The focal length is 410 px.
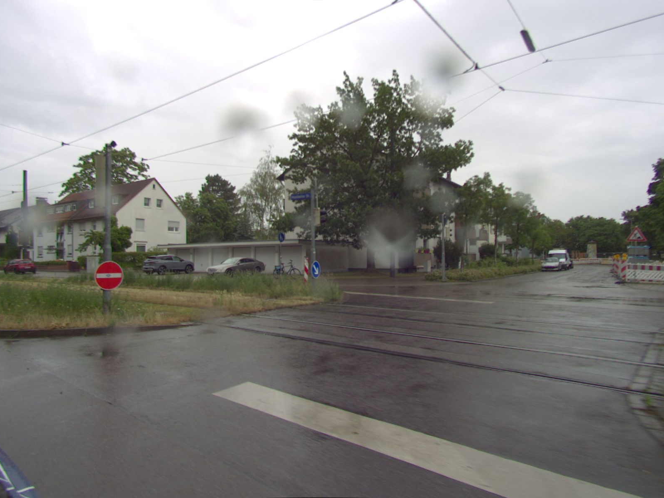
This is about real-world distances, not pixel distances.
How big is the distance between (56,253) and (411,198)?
158 feet

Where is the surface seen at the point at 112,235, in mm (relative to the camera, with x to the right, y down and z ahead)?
(-20820, -1204, 38727)

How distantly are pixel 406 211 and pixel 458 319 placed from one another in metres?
18.5

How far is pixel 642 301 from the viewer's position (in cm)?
2254

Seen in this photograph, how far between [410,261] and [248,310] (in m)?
24.6

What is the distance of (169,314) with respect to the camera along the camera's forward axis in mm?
9923

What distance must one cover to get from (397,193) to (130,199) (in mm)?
34596

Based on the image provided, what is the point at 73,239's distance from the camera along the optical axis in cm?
5148

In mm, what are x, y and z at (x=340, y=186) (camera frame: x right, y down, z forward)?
(502, -3646, 25010)

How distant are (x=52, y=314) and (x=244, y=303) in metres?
5.27

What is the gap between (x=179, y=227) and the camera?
175ft

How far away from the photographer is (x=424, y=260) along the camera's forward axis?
35.4 metres

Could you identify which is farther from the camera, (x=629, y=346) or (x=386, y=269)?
(x=386, y=269)

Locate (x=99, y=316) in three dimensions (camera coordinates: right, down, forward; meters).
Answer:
(-5.41, 1.51, 9.48)

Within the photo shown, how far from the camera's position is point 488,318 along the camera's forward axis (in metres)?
9.74

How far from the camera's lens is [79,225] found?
51.1 metres

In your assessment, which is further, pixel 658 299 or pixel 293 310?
pixel 658 299

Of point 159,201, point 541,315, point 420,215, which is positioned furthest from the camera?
point 159,201

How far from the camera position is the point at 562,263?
1854 inches

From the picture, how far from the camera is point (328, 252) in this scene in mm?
33189

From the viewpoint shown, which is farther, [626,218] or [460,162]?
[626,218]

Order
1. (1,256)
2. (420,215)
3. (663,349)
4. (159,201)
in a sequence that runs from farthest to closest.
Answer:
(1,256) > (159,201) > (420,215) > (663,349)

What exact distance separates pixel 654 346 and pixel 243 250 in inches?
1089
